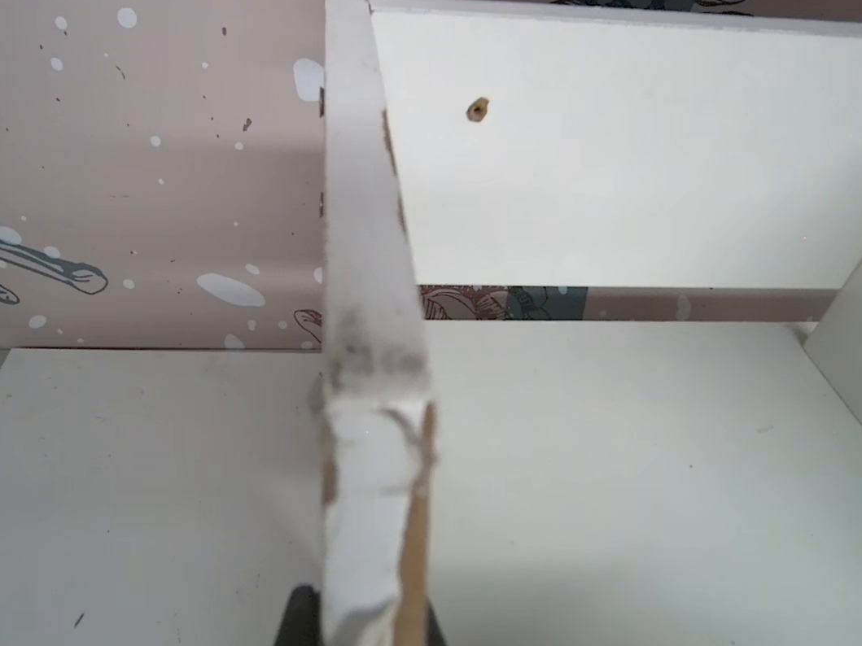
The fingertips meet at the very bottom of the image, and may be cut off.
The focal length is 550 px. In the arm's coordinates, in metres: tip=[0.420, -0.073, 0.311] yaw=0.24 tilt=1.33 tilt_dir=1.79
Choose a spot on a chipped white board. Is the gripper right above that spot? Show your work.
Chipped white board: at (683, 150)
Going straight down, the gripper lands at: (368, 614)
Error right in the picture ≈ 0.086 m
Error up in the picture ≈ 0.104 m
Picture right, in the arm's axes = (cos(yaw), sin(yaw)) = (cos(0.24), sin(0.24)) = (0.971, 0.238)
Picture up, in the arm's axes = (-sin(yaw), cos(yaw)) = (-0.238, 0.971)
Move = error right × picture right + error up × picture up = 0.086 × (0.971, 0.238) + 0.104 × (-0.238, 0.971) = (0.059, 0.121) m
Goal = tip + move = (0.420, -0.073) + (0.059, 0.121) = (0.479, 0.048) m
Length of the move = √(0.059² + 0.121²) = 0.135 m
Lined up (within 0.02 m)? 0.135 ≥ 0.02, so no
